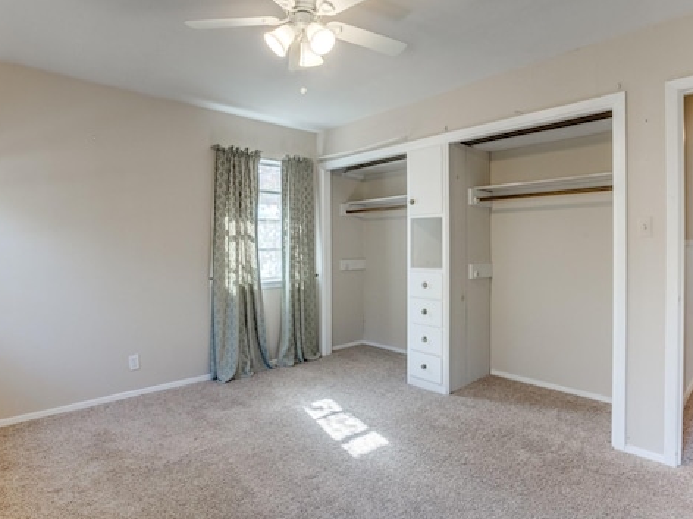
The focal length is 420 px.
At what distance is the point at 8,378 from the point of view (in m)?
3.14

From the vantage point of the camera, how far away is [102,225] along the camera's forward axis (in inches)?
137

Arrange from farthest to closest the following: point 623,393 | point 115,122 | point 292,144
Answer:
1. point 292,144
2. point 115,122
3. point 623,393

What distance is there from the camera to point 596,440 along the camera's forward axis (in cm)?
260

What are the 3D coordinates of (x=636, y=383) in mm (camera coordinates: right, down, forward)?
(1734, 736, 2427)

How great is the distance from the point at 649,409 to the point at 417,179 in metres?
2.32

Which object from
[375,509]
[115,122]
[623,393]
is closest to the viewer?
[375,509]

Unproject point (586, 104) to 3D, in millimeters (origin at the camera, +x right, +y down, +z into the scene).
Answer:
(1541, -994, 2545)

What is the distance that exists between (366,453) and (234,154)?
287cm

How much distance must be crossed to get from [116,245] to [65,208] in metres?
0.44

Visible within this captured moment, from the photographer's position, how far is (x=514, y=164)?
3718 mm

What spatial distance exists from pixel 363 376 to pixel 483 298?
1346 mm

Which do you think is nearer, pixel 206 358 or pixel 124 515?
pixel 124 515

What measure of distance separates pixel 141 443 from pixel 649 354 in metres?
3.14

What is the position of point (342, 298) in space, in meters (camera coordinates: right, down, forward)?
(-0.02, 0.45, 5.04)

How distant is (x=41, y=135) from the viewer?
3205 millimetres

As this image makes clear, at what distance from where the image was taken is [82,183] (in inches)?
133

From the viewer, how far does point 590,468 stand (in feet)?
7.55

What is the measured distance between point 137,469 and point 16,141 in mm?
2390

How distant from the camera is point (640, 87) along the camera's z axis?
2.32 m

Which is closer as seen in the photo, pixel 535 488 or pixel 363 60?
pixel 535 488

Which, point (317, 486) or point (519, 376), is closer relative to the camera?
point (317, 486)

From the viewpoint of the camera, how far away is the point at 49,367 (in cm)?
329
